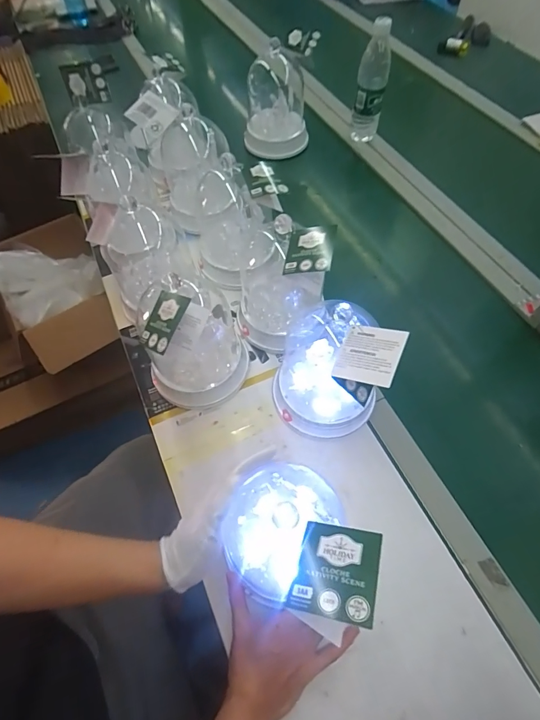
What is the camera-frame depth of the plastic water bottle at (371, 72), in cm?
86.8
